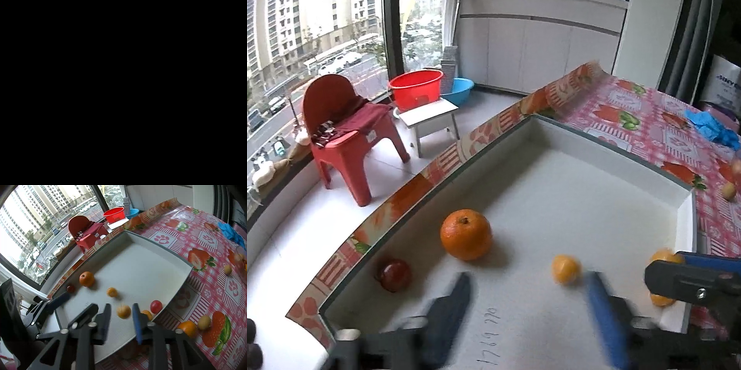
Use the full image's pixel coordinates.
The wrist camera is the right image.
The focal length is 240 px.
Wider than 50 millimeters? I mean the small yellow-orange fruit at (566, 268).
No

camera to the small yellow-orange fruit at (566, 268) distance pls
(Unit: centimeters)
Around 16.5 centimeters

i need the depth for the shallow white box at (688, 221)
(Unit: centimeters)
Around 20.0 centimeters

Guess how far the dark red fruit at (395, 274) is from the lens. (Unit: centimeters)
Around 14.2 centimeters

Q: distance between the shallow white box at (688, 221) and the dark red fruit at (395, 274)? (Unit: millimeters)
Around 259 millimeters

